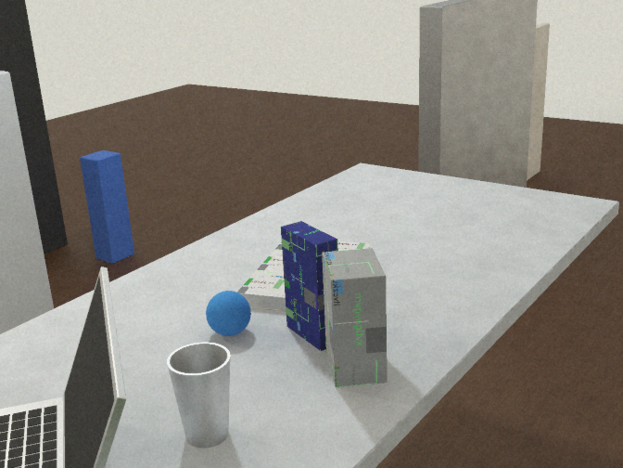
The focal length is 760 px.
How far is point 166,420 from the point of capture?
3.082 feet

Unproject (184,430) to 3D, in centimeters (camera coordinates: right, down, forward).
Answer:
(-14.8, 22.9, 88.8)

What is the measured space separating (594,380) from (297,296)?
1.52 metres

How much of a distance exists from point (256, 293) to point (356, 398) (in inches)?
11.81

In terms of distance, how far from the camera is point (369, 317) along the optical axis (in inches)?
37.78

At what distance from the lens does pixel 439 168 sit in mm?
2834

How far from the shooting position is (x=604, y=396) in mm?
2225

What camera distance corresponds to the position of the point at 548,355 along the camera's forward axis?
2.45 metres

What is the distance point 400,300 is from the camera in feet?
3.99

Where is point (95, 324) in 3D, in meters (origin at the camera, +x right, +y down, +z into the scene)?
(-0.245, 0.103, 0.863)

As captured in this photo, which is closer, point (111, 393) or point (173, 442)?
point (111, 393)

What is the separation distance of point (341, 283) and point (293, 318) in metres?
0.21

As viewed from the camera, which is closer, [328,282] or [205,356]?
[205,356]

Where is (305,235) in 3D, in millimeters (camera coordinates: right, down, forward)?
(-8, 2, 1053)

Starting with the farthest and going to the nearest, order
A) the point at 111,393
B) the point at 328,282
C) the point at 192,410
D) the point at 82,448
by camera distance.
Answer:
the point at 328,282, the point at 192,410, the point at 82,448, the point at 111,393

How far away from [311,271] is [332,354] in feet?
0.39

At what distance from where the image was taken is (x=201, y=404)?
33.68 inches

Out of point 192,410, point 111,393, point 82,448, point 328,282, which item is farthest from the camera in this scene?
point 328,282

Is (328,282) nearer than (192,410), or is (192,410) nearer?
(192,410)

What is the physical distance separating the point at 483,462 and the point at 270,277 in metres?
1.01

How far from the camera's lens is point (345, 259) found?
0.99 metres

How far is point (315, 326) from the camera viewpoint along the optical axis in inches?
42.24

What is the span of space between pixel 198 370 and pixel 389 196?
87.4cm
